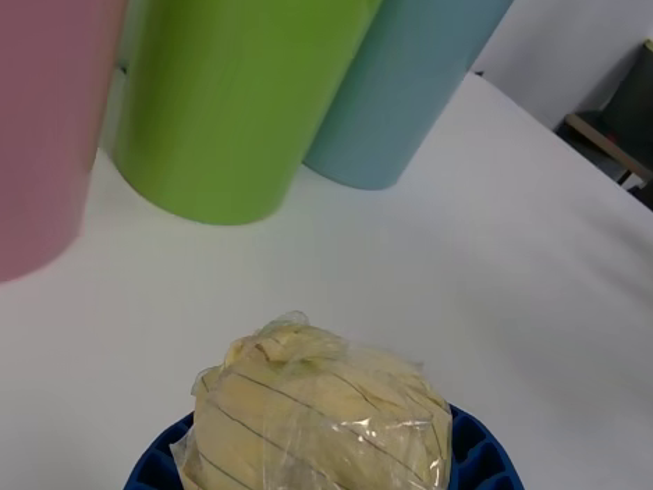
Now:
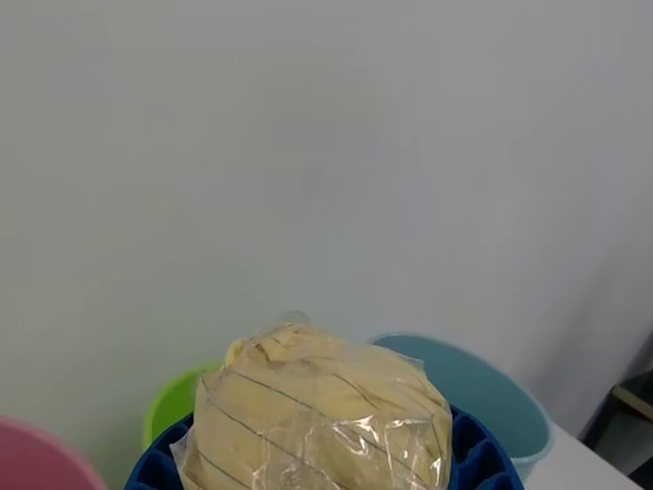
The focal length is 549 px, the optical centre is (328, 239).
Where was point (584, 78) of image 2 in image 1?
out of view
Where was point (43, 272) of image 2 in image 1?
out of view
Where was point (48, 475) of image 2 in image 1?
out of view
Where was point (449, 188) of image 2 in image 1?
out of view
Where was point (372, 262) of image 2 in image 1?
out of view
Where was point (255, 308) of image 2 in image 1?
out of view
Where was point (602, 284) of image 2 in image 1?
out of view
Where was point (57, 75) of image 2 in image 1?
out of view
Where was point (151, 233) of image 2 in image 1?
out of view
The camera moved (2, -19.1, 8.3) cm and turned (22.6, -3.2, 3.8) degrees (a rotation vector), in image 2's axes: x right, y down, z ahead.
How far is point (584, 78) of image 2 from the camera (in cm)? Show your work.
Match in image 1: out of view, so can't triangulate
Estimated depth ≈ 67.3 cm
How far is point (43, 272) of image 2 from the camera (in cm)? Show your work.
Match in image 1: out of view, so can't triangulate
Estimated depth ≈ 35.8 cm
